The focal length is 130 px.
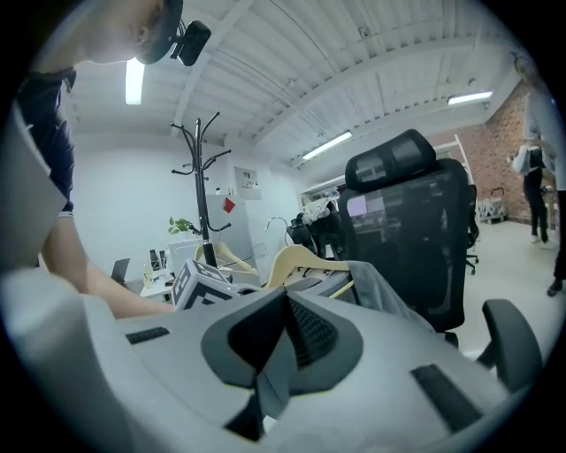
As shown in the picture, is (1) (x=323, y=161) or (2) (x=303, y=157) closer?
(2) (x=303, y=157)

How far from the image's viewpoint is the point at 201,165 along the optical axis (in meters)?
0.603

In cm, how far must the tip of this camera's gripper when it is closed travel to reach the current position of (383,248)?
49.2

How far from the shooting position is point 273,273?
259 mm

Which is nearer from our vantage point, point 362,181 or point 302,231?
point 362,181

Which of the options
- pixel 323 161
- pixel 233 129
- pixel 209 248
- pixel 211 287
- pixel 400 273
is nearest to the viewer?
pixel 211 287

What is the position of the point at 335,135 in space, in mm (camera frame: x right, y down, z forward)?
(1199, -2094, 2684)

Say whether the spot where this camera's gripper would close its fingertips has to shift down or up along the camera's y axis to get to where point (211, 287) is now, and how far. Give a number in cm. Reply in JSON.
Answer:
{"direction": "down", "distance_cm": 2.3}

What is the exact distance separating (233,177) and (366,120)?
2944 mm

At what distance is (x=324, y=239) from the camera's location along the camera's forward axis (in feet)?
5.199

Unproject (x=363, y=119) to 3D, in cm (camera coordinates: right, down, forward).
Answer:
(166.2, -220.1, 212.0)

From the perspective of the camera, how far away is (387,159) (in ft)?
1.325

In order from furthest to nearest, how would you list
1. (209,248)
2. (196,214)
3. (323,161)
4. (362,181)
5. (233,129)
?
(323,161) > (233,129) > (196,214) > (209,248) > (362,181)

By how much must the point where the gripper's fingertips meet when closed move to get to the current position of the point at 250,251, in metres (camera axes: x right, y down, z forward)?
(-0.424, 0.289, 1.557)

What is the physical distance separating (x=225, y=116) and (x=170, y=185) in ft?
4.443

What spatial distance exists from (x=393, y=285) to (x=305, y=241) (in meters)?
1.983

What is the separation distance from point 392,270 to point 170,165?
252.1cm

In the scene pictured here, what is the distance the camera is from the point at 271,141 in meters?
2.608

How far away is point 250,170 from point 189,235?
159.4 cm

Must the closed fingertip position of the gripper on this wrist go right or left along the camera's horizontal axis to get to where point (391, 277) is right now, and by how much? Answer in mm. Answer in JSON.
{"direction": "right", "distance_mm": 392}

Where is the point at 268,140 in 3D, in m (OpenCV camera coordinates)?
(-0.321, -1.700, 2.408)

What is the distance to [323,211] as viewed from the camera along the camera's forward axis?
1323 mm

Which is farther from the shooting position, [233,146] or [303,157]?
[303,157]

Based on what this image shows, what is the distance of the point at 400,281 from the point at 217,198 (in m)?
1.678

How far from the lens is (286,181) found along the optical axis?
3303 mm

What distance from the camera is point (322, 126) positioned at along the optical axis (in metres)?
2.286

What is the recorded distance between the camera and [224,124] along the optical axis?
5.989 ft
